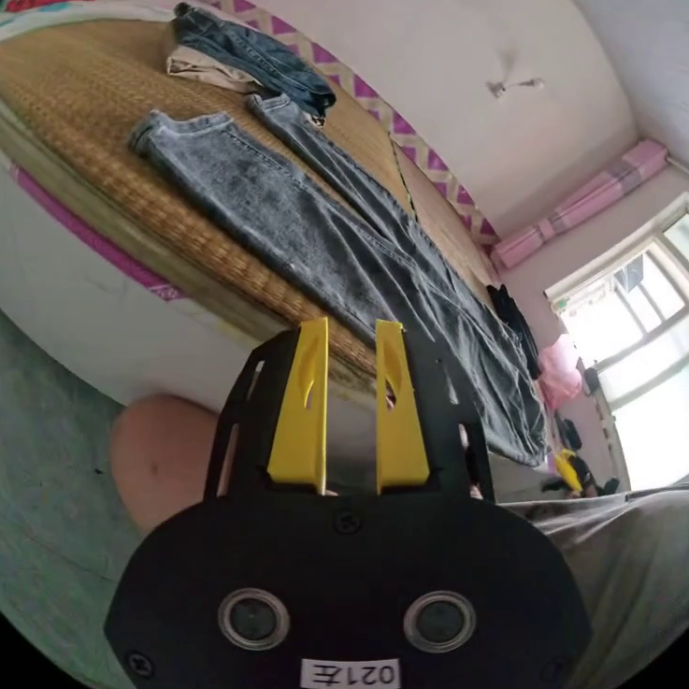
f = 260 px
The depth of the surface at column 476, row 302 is 1.09 m.
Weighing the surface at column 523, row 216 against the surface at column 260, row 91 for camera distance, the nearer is the surface at column 260, row 91.
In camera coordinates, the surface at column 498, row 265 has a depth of 3.17 m.
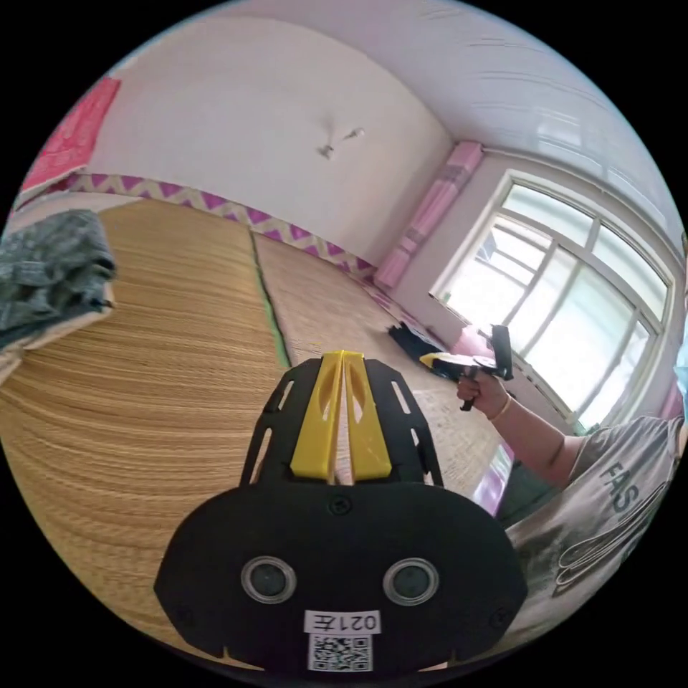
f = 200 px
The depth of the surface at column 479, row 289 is 2.43 m.
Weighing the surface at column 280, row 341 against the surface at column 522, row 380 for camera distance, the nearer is the surface at column 280, row 341.
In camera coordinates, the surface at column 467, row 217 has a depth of 2.27 m.
